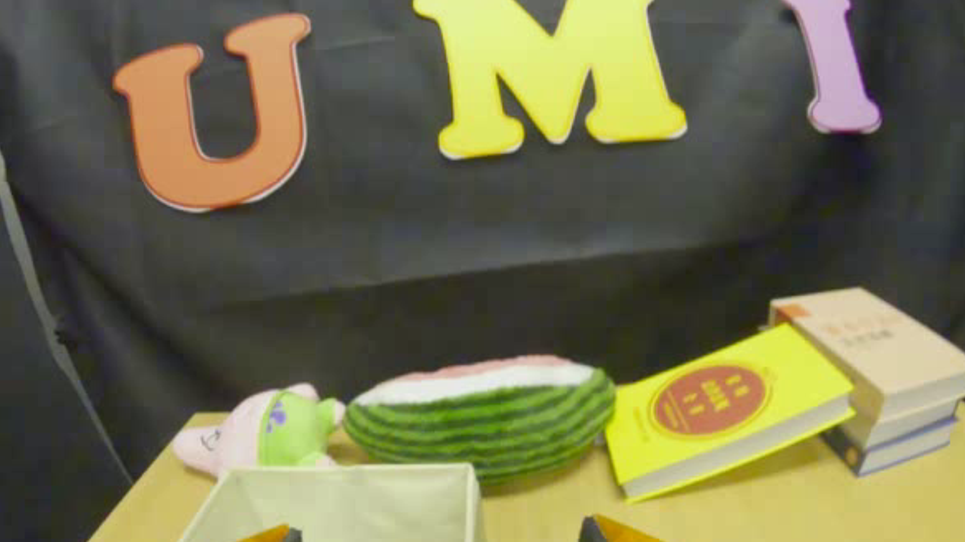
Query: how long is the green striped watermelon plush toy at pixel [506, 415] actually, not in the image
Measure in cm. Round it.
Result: approx. 28 cm
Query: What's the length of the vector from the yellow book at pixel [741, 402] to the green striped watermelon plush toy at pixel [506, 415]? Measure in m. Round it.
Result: approx. 0.26 m
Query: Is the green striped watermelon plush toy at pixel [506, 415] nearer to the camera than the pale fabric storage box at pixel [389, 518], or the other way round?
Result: the pale fabric storage box
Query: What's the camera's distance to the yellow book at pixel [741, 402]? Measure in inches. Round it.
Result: approx. 20 in
